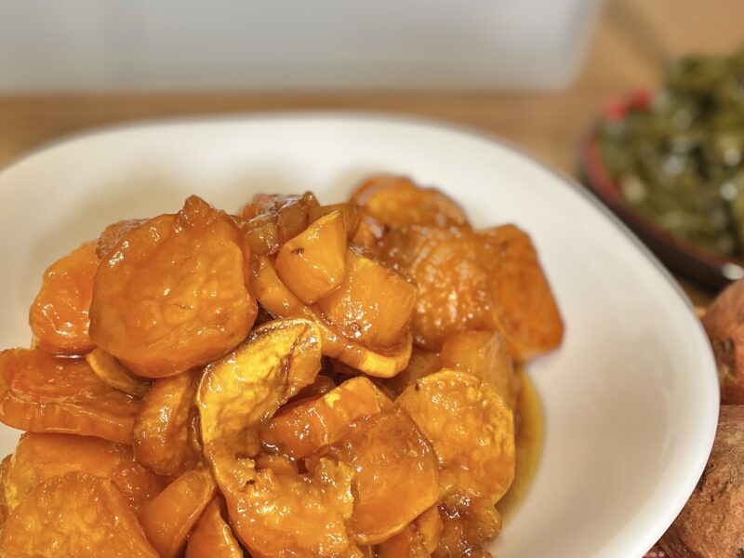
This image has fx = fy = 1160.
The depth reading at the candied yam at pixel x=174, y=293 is 13.4 inches.
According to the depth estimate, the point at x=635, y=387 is 15.9 inches from the camera.
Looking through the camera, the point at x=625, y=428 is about 15.4 inches away.
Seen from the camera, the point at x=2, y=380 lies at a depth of 14.1 inches.
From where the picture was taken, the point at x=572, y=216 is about 18.7 inches away.
